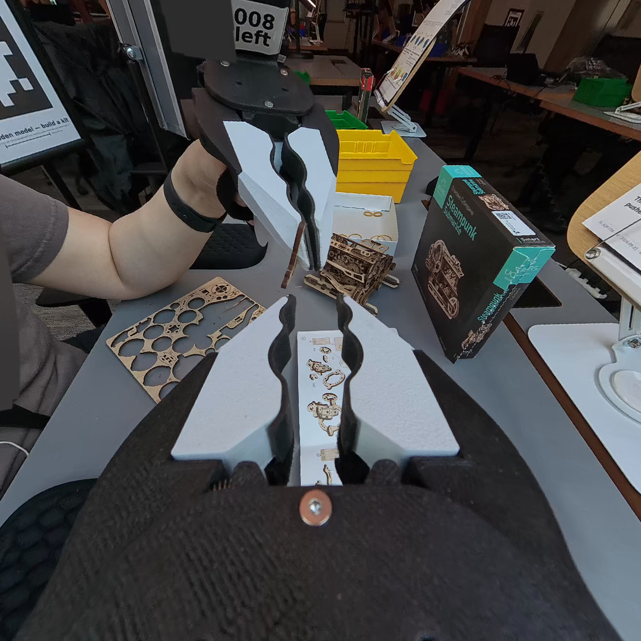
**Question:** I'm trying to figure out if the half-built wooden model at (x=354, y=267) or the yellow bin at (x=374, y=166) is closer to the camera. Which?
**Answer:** the half-built wooden model

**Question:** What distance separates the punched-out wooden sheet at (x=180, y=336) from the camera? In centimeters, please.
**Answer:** ~36.4 cm

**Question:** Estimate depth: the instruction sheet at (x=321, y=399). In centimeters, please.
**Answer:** ~29.9 cm

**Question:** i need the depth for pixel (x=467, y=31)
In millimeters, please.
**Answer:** ~3730 mm

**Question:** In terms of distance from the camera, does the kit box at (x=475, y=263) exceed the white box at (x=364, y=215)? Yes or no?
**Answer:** no

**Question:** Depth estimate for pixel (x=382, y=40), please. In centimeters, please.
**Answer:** ~439.6 cm

